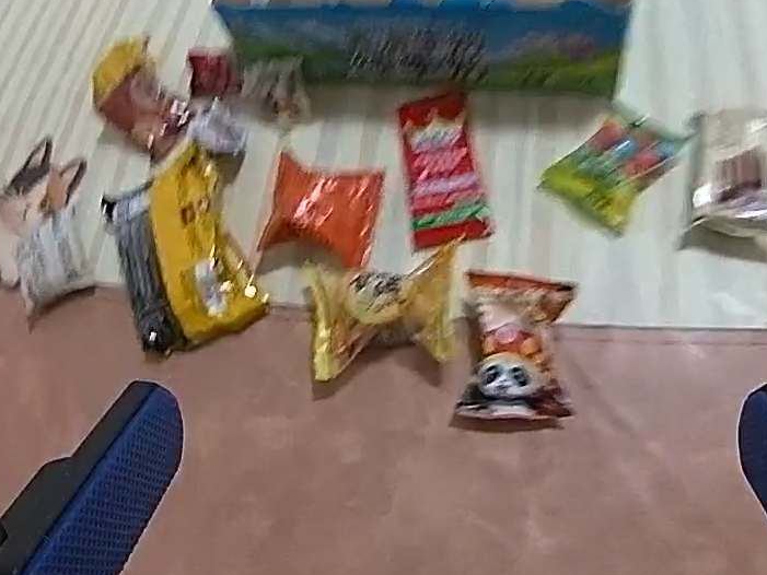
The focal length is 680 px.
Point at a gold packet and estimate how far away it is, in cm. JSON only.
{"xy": [383, 316], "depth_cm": 49.9}
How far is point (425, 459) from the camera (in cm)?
47.7
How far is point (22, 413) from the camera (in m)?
0.514
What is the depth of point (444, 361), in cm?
50.5
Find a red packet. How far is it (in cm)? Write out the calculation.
Position in the image: (443, 174)
Endpoints: (403, 177), (478, 162)
Size in pixels = √((478 − 403)² + (177 − 162)²) = 76 px
Physical size ≈ 6.4 cm
Distance = focal length × physical size / size in pixels = 680 × 6.4 / 76 = 57.3 cm
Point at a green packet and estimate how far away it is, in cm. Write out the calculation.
Position in the image: (613, 163)
Endpoints: (587, 138), (649, 187)
Size in pixels = √((649 − 587)² + (187 − 138)²) = 79 px
Physical size ≈ 6.7 cm
Distance = focal length × physical size / size in pixels = 680 × 6.7 / 79 = 57.7 cm
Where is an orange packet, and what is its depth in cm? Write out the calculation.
Position in the image: (323, 207)
Endpoints: (271, 204), (376, 226)
Size in pixels = √((376 − 271)² + (226 − 204)²) = 107 px
Physical size ≈ 9.0 cm
Distance = focal length × physical size / size in pixels = 680 × 9.0 / 107 = 57.2 cm
